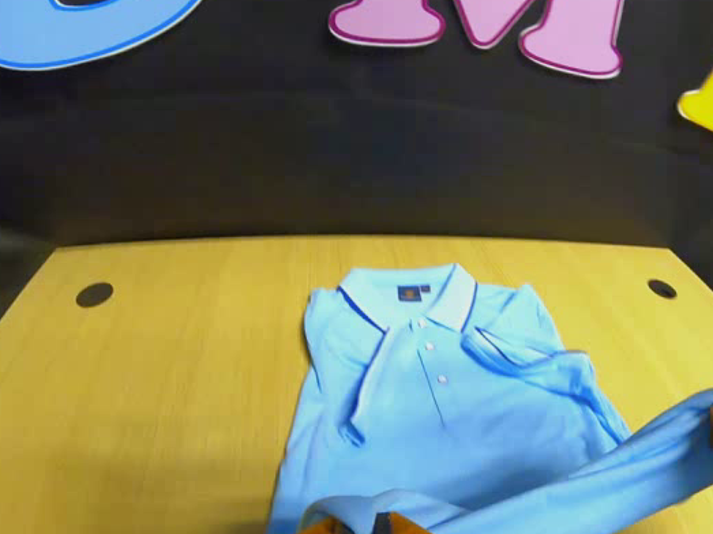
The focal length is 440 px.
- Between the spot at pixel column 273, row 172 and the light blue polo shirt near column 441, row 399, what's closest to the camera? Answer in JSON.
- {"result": "light blue polo shirt near column 441, row 399"}
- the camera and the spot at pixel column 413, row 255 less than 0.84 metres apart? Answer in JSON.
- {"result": true}
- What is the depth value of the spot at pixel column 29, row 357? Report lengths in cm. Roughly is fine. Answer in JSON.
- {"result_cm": 40}
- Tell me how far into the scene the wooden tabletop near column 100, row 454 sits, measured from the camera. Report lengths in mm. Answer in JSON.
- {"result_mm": 303}
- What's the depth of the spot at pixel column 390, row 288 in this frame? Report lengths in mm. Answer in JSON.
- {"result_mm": 515}
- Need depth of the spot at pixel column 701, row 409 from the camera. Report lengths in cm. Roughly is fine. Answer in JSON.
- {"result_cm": 15}
